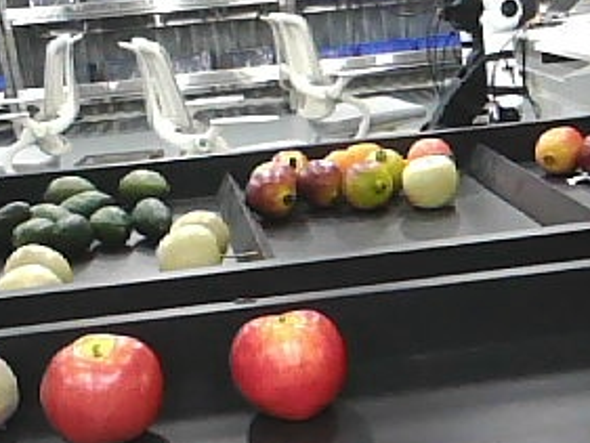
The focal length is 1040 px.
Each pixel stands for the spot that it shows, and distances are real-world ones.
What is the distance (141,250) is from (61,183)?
31.3 cm

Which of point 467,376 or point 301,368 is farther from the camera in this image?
point 467,376

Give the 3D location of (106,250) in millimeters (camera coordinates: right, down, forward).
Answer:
(-269, 43, 1490)

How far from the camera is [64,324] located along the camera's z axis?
976 mm

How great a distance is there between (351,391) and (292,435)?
0.319 ft

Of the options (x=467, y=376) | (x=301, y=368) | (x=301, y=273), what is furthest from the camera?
(x=301, y=273)

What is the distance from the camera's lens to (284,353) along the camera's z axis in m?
0.84

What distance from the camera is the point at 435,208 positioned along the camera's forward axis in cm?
154.9

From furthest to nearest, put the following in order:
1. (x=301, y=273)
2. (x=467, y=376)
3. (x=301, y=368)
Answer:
(x=301, y=273) → (x=467, y=376) → (x=301, y=368)

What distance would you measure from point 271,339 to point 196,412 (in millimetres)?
118

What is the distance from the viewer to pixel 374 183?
155.6 cm

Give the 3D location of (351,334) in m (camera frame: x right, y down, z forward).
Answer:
(0.053, 0.109, 0.983)

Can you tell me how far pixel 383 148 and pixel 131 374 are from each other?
91.4cm

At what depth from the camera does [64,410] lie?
83.0cm

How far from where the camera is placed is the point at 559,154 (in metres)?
1.65

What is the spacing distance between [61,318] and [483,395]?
1.464 ft

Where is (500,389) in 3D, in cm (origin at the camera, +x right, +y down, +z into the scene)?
(17.9, 14.7, 89.4)

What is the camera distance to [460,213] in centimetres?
150.9

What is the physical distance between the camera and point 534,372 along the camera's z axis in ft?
3.02

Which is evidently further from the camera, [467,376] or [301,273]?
[301,273]

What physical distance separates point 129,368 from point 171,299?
237 mm

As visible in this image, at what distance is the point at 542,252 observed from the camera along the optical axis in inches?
43.12
